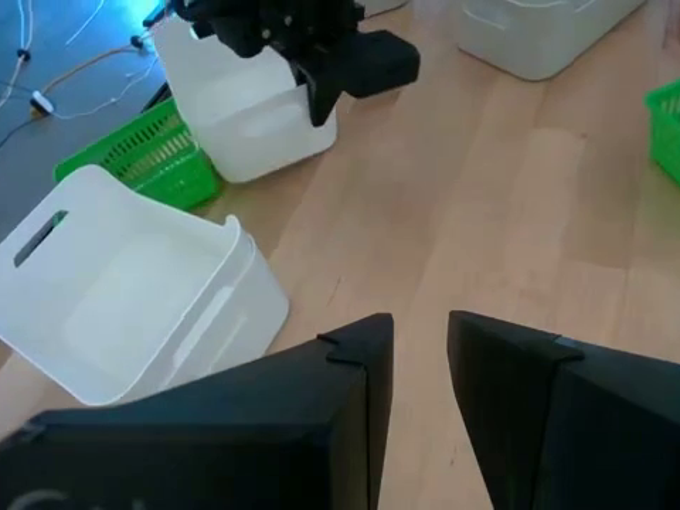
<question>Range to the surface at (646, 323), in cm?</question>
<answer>Its depth is about 31 centimetres.</answer>
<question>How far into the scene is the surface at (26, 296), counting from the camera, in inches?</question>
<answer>16 inches from the camera.</answer>
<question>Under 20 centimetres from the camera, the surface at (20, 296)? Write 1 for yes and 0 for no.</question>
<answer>0</answer>
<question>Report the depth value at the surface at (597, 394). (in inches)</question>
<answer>About 2 inches from the camera.</answer>
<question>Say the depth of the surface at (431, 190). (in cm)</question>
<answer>It's 43 centimetres away.</answer>
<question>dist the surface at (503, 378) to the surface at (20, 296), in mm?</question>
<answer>Approximately 434 millimetres.</answer>
